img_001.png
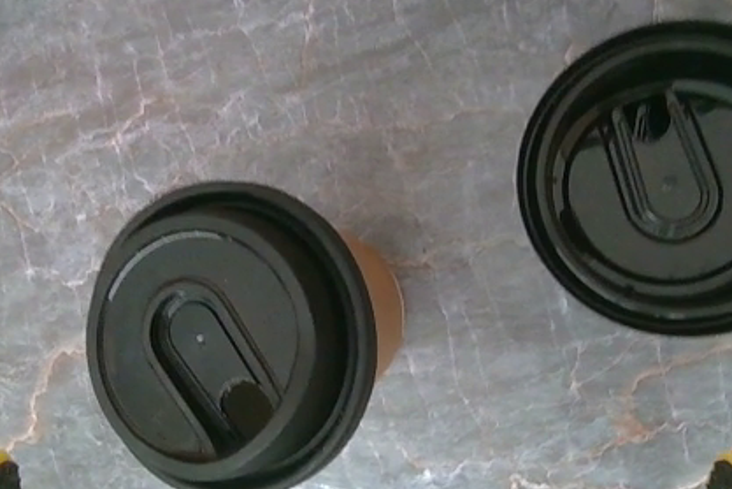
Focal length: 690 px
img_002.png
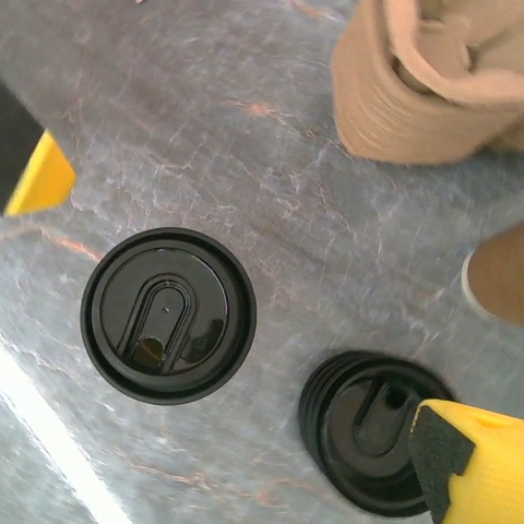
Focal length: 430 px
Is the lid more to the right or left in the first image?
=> right
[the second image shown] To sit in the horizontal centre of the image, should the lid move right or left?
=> right
